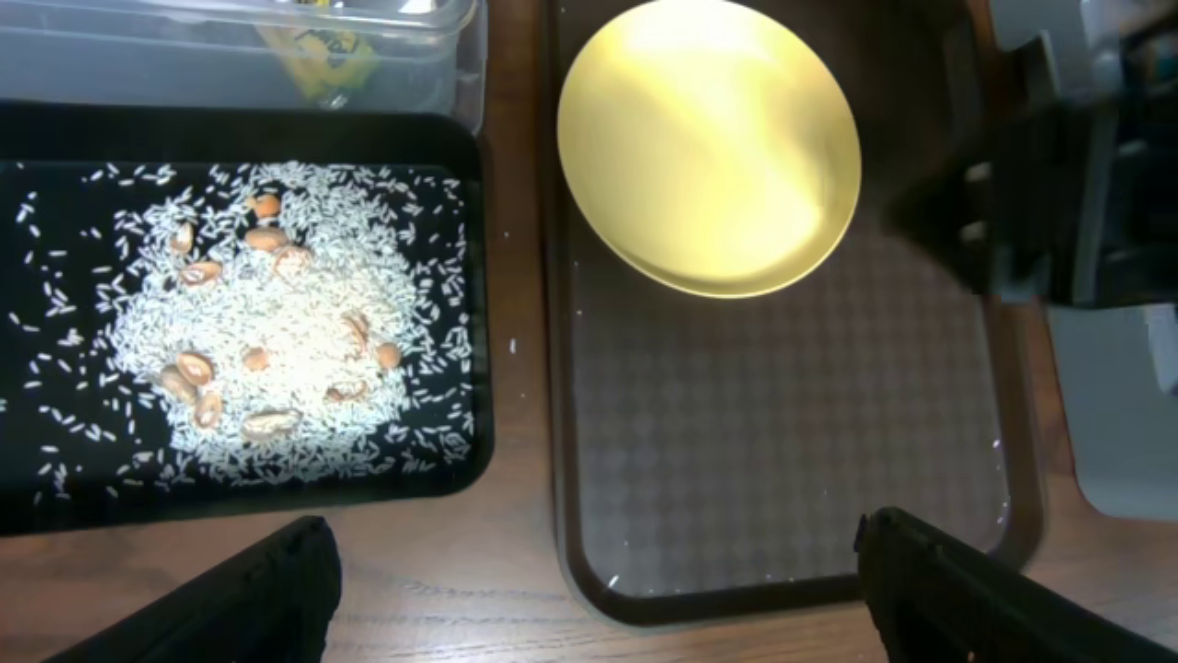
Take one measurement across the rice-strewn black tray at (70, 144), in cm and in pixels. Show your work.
Real size: about 19.1 cm
Edge pixels: (246, 111), (246, 511)
Size in pixels = 511 - 111 = 400 px
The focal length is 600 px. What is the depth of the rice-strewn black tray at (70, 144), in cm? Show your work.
Depth = focal length * real size / size in pixels = 600 * 19.1 / 400 = 28.6 cm
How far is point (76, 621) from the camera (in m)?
0.268
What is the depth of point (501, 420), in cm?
31.7
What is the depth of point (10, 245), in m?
0.284
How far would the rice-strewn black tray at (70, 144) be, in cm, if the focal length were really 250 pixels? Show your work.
Depth = focal length * real size / size in pixels = 250 * 19.1 / 400 = 11.9 cm
